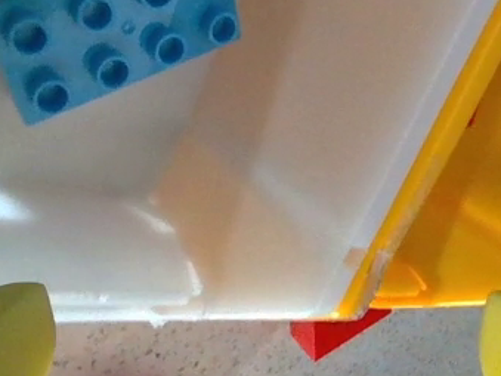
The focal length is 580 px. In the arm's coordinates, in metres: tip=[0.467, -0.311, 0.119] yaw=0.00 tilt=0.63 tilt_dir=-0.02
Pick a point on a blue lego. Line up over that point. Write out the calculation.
Blue lego: at (84, 25)
Where the gripper would land: (64, 94)
Offset right in the picture ≈ 0.002 m
Offset up in the picture ≈ 0.028 m
Picture right, in the arm's axes = (cos(yaw), sin(yaw)) = (cos(0.00), sin(0.00)) = (1.000, 0.000)
Picture up, in the arm's axes = (-sin(yaw), cos(yaw)) = (0.000, 1.000)
Move = offset right × picture right + offset up × picture up = 0.002 × (1.000, 0.000) + 0.028 × (0.000, 1.000) = (0.002, 0.028) m
New position = tip + move = (0.467, -0.311) + (0.002, 0.028) = (0.469, -0.283) m
Length of the move = √(0.002² + 0.028²) = 0.028 m
Lined up before moving (within 0.02 m)? 0.028 ≥ 0.02, so no
